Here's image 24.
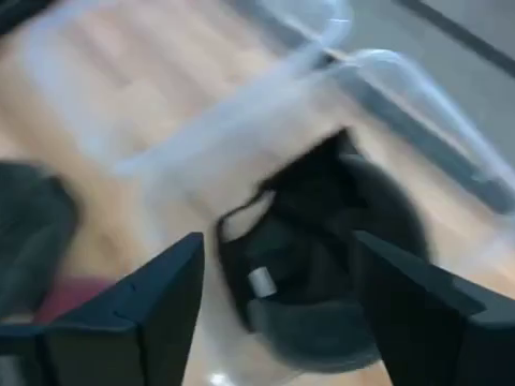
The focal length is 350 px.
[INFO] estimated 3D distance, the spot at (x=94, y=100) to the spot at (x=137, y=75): 6.8 centimeters
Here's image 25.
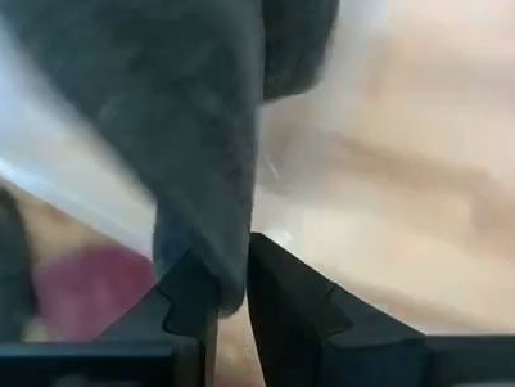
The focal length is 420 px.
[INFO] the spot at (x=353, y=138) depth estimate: 31.4 centimeters
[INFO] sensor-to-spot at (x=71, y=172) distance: 37.1 centimeters
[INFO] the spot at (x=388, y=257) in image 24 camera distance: 8.5 centimeters
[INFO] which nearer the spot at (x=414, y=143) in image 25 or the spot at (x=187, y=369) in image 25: the spot at (x=187, y=369) in image 25
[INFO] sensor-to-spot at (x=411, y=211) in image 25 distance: 31.3 centimeters
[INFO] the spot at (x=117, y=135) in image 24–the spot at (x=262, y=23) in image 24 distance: 26.1 centimeters
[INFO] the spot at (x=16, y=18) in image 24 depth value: 50.6 centimeters
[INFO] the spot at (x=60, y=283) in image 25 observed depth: 38.3 centimeters
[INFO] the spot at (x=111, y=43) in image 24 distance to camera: 49.8 centimeters
